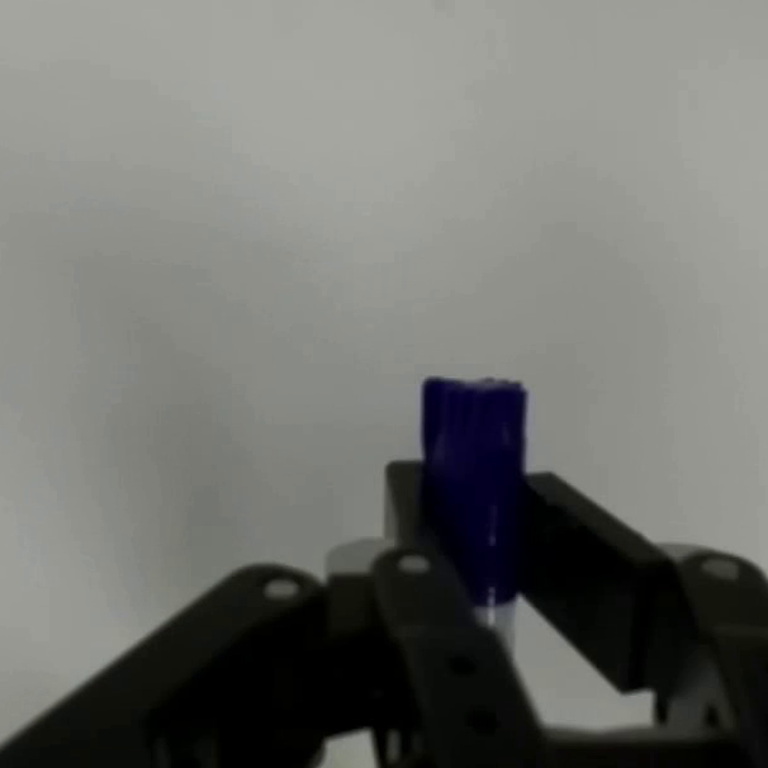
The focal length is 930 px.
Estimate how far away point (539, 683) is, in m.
0.260
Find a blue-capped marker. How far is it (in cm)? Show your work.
Pixel: (473, 409)
Opposite edges: (423, 509), (519, 510)
Span in pixels = √((519 − 423)² + (510 − 509)²) = 96 px
True span ≈ 1.7 cm
Distance = focal length × true span ÷ span in pixels = 930 × 1.7 ÷ 96 = 16.5 cm
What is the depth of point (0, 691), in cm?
27.2
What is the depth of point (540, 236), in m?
0.244
